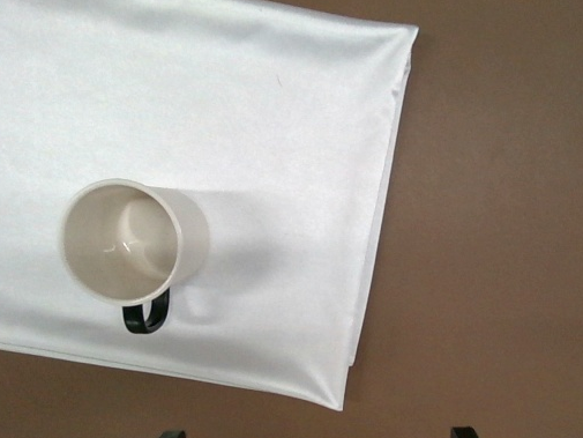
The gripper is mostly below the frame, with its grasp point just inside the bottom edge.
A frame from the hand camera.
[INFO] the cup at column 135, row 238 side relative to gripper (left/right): left
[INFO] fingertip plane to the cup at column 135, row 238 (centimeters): 26.2
